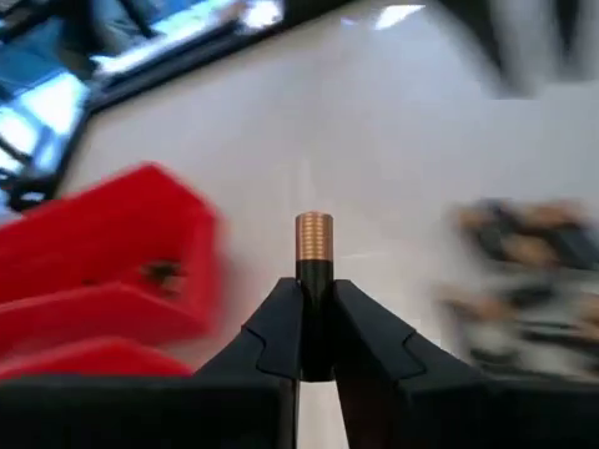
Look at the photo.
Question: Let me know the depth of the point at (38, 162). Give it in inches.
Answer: around 21.2 in

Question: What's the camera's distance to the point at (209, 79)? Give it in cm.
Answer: around 51.2 cm

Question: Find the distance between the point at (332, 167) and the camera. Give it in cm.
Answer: around 34.6 cm

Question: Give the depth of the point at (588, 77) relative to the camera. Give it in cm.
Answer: around 30.2 cm

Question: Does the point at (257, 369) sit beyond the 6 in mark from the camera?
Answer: no

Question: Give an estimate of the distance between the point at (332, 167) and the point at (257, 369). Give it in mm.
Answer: around 296 mm

